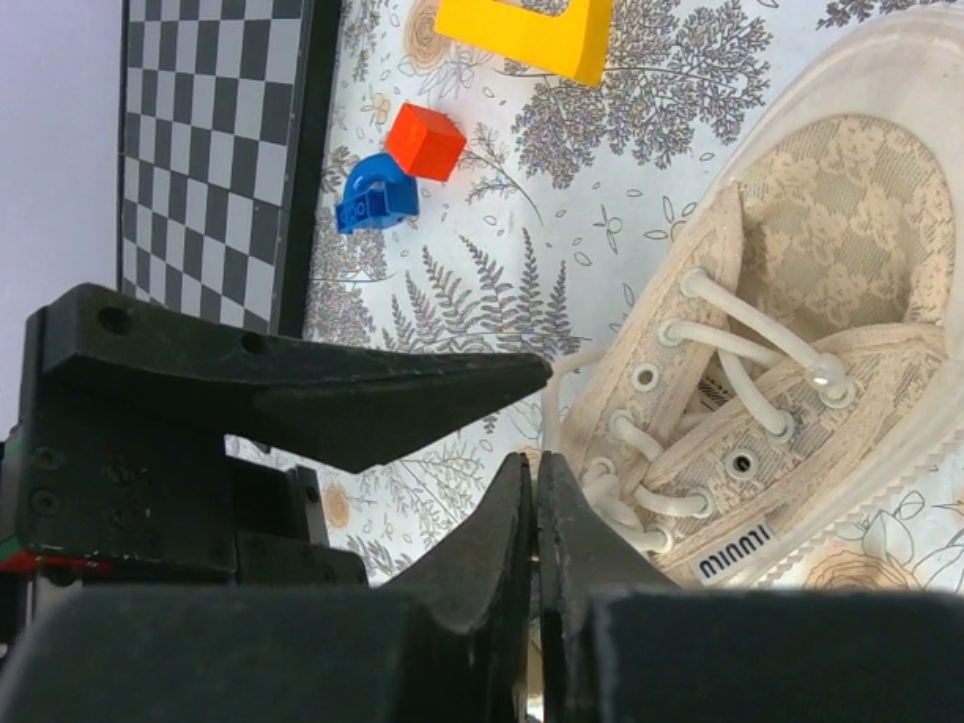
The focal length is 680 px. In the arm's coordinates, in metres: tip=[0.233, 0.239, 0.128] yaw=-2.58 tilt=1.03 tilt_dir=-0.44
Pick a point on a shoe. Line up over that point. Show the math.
Shoe: at (800, 366)
Spot straight below the gripper: (679, 439)
Gap right in the image ~ 0.032 m
Gap up in the image ~ 0.021 m
Image right, in the arm's axes = (cos(yaw), sin(yaw)) = (cos(-2.58), sin(-2.58)) = (-0.846, -0.533)
Image up, in the arm's axes = (-sin(yaw), cos(yaw)) = (0.533, -0.846)
Move = gap right * image right + gap up * image up = 0.032 * (-0.846, -0.533) + 0.021 * (0.533, -0.846) = (-0.016, -0.035) m
New position = tip + move = (0.233, 0.239) + (-0.016, -0.035) = (0.217, 0.204) m
Distance to move = sqrt((-0.016)**2 + (-0.035)**2) = 0.038 m
Lined up before moving (within 0.02 m)? 0.038 >= 0.02, so no
